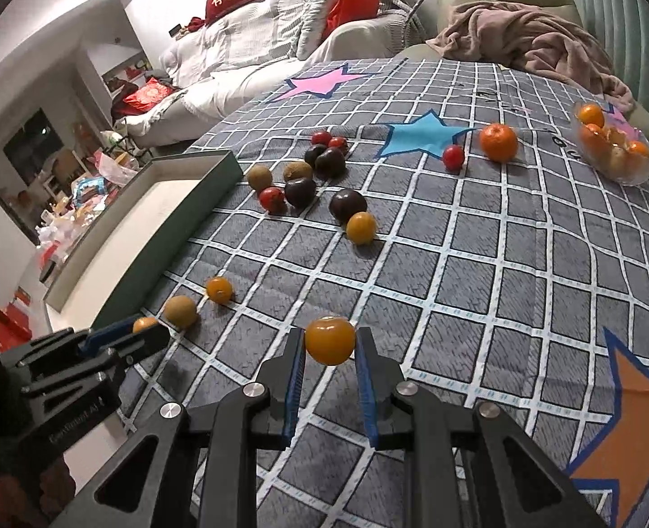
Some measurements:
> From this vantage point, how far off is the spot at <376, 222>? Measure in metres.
about 0.188 m
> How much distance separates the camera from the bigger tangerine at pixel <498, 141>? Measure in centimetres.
about 19.7 cm
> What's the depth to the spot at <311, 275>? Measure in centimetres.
about 19.2 cm
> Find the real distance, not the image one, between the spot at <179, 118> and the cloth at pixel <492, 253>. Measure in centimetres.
about 206.5 cm
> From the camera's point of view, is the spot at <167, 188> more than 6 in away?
yep
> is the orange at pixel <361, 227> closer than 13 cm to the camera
nope
